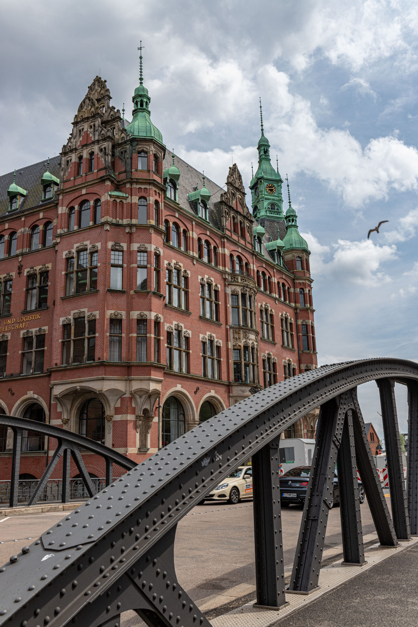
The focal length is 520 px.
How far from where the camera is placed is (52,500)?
21.7m

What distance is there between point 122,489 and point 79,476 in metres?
23.8

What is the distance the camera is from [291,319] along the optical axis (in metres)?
44.0

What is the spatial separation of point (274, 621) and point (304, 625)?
214 millimetres

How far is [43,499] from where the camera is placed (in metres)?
21.0

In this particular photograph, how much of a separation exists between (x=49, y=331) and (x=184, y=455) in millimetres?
27045

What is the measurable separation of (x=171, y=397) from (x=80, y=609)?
88.4 feet

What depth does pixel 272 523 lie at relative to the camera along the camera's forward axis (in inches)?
159

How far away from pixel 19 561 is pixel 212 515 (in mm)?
13651

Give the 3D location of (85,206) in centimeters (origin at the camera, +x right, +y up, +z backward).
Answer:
(-668, 579, -2819)

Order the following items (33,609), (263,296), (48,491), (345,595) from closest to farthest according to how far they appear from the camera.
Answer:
(33,609)
(345,595)
(48,491)
(263,296)

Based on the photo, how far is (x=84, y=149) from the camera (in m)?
28.7

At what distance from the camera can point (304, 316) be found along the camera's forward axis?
4522 cm

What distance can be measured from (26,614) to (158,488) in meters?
0.86

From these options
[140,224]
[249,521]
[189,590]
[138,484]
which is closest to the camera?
[138,484]

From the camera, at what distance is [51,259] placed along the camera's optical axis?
29734mm

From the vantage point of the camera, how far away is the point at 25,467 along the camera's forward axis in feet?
88.8

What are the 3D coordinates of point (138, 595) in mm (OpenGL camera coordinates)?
(-341, -1375, -2533)

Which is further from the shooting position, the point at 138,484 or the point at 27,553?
the point at 138,484

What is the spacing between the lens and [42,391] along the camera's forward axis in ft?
91.2

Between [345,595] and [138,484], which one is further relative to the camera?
[345,595]

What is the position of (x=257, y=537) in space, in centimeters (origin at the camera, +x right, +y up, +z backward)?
(39, -176, -409)

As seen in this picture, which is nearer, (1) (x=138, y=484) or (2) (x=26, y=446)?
(1) (x=138, y=484)
